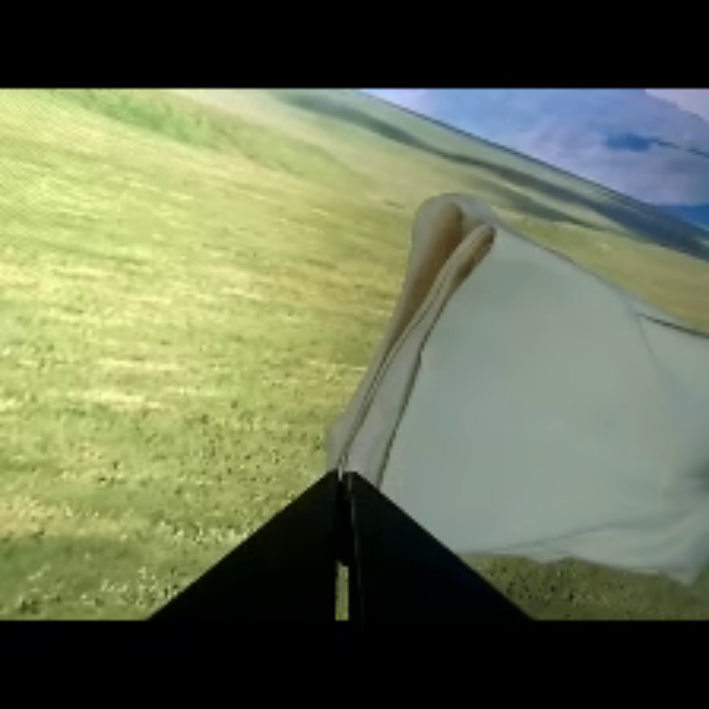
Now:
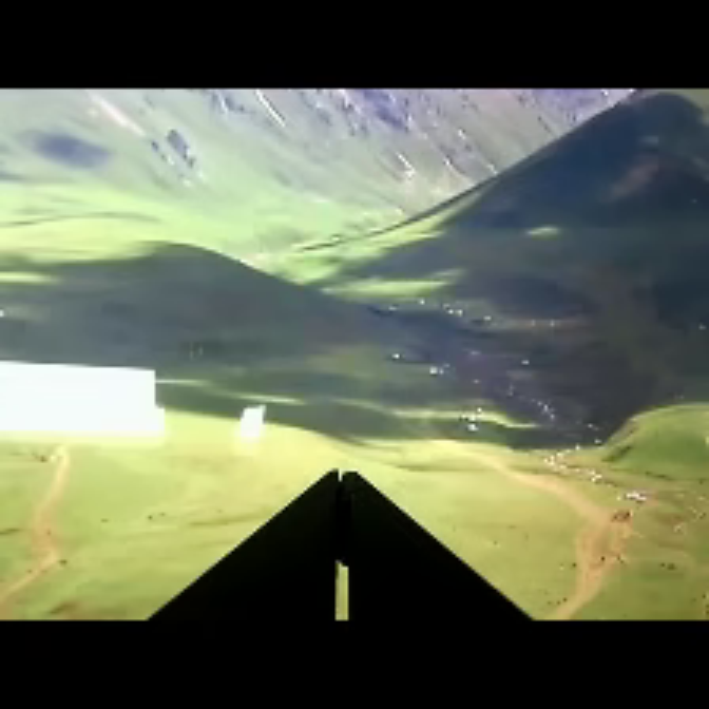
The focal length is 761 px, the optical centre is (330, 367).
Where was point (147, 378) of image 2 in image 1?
out of view
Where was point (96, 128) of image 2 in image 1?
out of view
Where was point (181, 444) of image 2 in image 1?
out of view
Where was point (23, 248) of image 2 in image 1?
out of view
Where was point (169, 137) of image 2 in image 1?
out of view
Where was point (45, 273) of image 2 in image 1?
out of view
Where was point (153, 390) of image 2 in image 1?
out of view
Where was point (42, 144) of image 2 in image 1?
out of view
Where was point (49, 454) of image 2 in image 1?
out of view
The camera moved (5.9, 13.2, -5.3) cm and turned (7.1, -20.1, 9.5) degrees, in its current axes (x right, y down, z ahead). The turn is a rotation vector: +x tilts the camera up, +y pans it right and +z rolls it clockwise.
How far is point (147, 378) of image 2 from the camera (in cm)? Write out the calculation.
Match in image 1: out of view, so can't triangulate
Depth by eye ≈ 42.1 cm
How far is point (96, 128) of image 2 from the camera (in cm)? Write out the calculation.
Match in image 1: out of view, so can't triangulate
Depth by eye ≈ 40.6 cm
